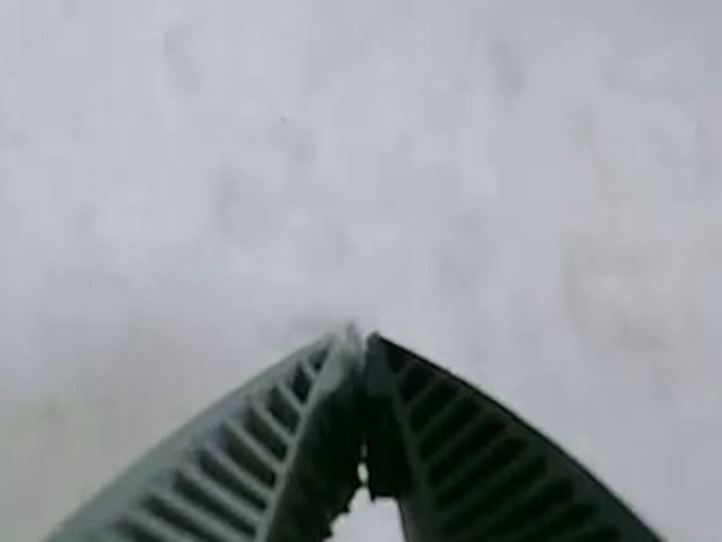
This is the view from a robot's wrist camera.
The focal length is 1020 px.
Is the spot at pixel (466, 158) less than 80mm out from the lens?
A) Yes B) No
B)
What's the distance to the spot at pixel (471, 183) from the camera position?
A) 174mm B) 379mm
A)
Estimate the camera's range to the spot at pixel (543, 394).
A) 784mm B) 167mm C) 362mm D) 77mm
B)
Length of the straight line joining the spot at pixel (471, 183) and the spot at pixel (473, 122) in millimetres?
11mm.
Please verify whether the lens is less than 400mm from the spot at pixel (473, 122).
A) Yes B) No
A)
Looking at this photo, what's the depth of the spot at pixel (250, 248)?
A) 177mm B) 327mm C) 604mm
A)
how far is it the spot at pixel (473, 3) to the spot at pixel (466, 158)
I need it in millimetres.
29mm.
